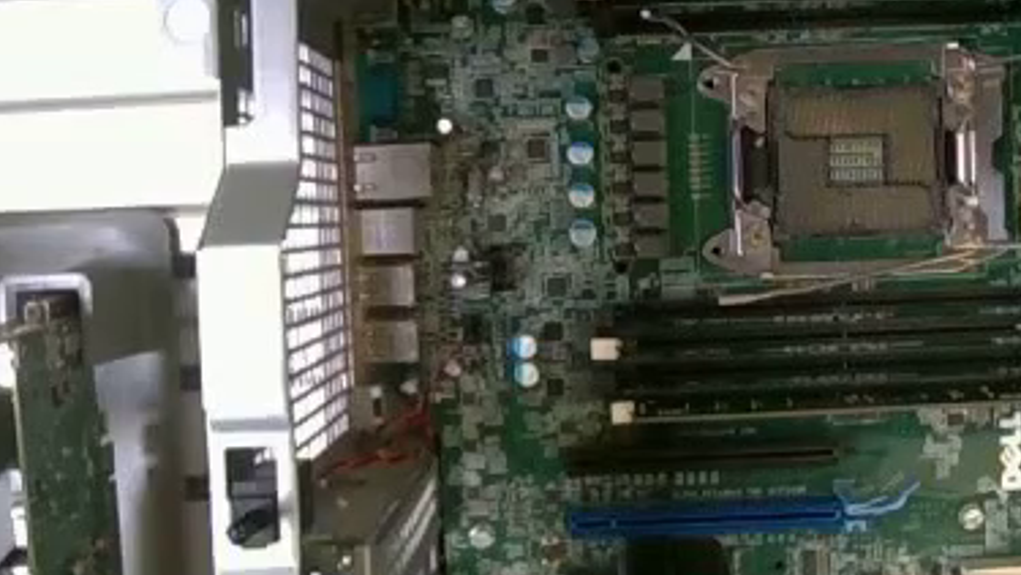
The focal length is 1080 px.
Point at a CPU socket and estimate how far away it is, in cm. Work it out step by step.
Pixel: (856, 145)
Opposite edges: (732, 161), (990, 157)
Size in pixels = √((990 − 732)² + (161 − 157)²) = 258 px
Actual size ≈ 8.4 cm
Depth = focal length × actual size ÷ size in pixels = 1080 × 8.4 ÷ 258 = 35.2 cm
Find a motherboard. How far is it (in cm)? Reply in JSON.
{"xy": [820, 230], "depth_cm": 35.3}
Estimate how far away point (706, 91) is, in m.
0.355
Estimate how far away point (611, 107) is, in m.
0.355
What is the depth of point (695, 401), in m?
0.352
